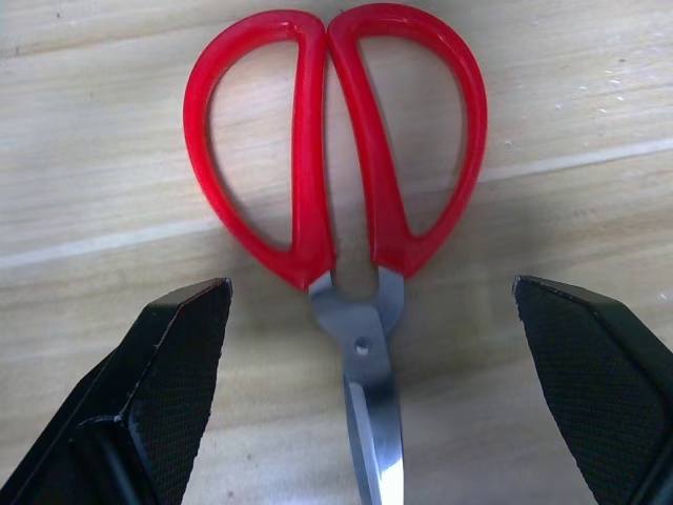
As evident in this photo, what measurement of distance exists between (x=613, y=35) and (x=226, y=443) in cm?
17.6

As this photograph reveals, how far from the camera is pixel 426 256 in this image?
0.12 meters

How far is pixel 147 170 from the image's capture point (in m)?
0.13

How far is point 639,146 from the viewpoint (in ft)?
0.42

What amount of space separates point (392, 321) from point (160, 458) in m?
0.07

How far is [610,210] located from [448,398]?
75mm

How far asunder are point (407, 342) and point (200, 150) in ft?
0.27

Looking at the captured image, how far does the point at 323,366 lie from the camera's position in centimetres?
11.6

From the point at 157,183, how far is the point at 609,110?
145 millimetres

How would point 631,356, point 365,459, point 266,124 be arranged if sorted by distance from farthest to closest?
point 266,124 → point 365,459 → point 631,356

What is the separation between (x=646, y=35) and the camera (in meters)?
0.13

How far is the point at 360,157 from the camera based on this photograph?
0.13m

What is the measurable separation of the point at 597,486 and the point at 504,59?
0.400 feet

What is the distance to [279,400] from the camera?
11.5 centimetres

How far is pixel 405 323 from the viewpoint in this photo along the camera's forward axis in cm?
11.8

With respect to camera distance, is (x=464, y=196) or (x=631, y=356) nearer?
(x=631, y=356)

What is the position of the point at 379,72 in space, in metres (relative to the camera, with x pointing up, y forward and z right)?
(0.059, 0.134, 0.014)

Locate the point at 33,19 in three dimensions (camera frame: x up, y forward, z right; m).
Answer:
(0.082, 0.142, -0.106)

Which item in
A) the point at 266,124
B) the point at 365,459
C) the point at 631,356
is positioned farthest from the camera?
the point at 266,124

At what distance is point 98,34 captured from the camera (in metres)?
0.14

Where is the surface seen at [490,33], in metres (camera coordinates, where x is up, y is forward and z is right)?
(0.073, 0.135, 0.051)

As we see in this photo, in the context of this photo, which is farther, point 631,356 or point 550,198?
point 550,198

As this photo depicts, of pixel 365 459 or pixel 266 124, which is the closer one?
pixel 365 459
